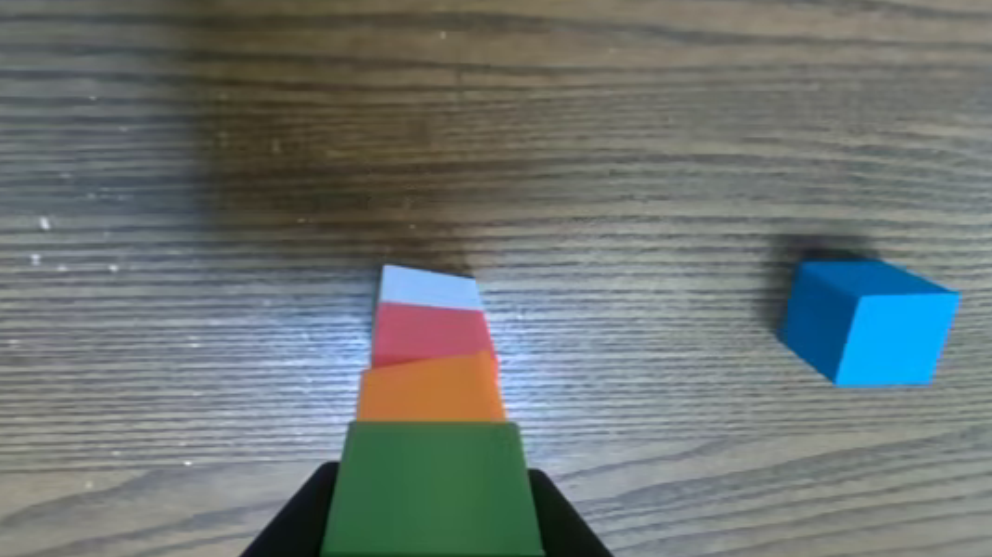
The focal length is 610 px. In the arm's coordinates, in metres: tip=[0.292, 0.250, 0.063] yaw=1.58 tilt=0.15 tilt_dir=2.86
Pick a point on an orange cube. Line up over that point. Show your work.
Orange cube: pixel (430, 390)
Where the gripper would land: (430, 499)
Gap right in the image ~ 0.000 m
Gap up in the image ~ 0.012 m
Image right, in the arm's axes = (cos(yaw), sin(yaw)) = (cos(1.58), sin(1.58)) = (-0.009, 1.000)
Image up, in the arm's axes = (-sin(yaw), cos(yaw)) = (-1.000, -0.009)
Move = gap right * image right + gap up * image up = 0.000 * (-0.009, 1.000) + 0.012 * (-1.000, -0.009) = (-0.012, 0.000) m
Target = tip + move = (0.292, 0.250) + (-0.012, 0.000) = (0.280, 0.250) m
Length of the move = sqrt((-0.012)**2 + 0.000**2) = 0.012 m
Lined up before the move (within 0.02 m)? 0.012 < 0.02, so yes
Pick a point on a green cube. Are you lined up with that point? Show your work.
Green cube: pixel (431, 541)
Where the gripper would land: (430, 499)
Gap right in the image ~ -0.001 m
Gap up in the image ~ 0.013 m (as if seen from straight overhead; perspective puts the point's pixel below the landing spot)
Image right, in the arm's axes = (cos(yaw), sin(yaw)) = (cos(1.58), sin(1.58)) = (-0.009, 1.000)
Image up, in the arm's axes = (-sin(yaw), cos(yaw)) = (-1.000, -0.009)
Move = gap right * image right + gap up * image up = -0.001 * (-0.009, 1.000) + 0.013 * (-1.000, -0.009) = (-0.013, -0.001) m
Target = tip + move = (0.292, 0.250) + (-0.013, -0.001) = (0.279, 0.249) m
Length of the move = sqrt((-0.013)**2 + (-0.001)**2) = 0.013 m
Lined up (within 0.02 m)? 0.013 < 0.02, so yes
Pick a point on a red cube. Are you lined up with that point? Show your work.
Red cube: pixel (430, 335)
Where the gripper would land: (430, 499)
Gap right in the image ~ 0.000 m
Gap up in the image ~ 0.014 m
Image right, in the arm's axes = (cos(yaw), sin(yaw)) = (cos(1.58), sin(1.58)) = (-0.009, 1.000)
Image up, in the arm's axes = (-sin(yaw), cos(yaw)) = (-1.000, -0.009)
Move = gap right * image right + gap up * image up = 0.000 * (-0.009, 1.000) + 0.014 * (-1.000, -0.009) = (-0.014, 0.000) m
Target = tip + move = (0.292, 0.250) + (-0.014, 0.000) = (0.278, 0.250) m
Length of the move = sqrt((-0.014)**2 + 0.000**2) = 0.014 m
Lined up (within 0.02 m)? 0.014 < 0.02, so yes
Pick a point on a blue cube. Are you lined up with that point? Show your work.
Blue cube: pixel (868, 320)
Where the gripper would land: (430, 499)
Gap right in the image ~ 0.111 m
Gap up in the image ~ 0.012 m
Image right, in the arm's axes = (cos(yaw), sin(yaw)) = (cos(1.58), sin(1.58)) = (-0.009, 1.000)
Image up, in the arm's axes = (-sin(yaw), cos(yaw)) = (-1.000, -0.009)
Move = gap right * image right + gap up * image up = 0.111 * (-0.009, 1.000) + 0.012 * (-1.000, -0.009) = (-0.013, 0.111) m
Target = tip + move = (0.292, 0.250) + (-0.013, 0.111) = (0.279, 0.361) m
Length of the move = sqrt((-0.013)**2 + 0.111**2) = 0.112 m
Lined up (within 0.02 m)? 0.112 >= 0.02, so no
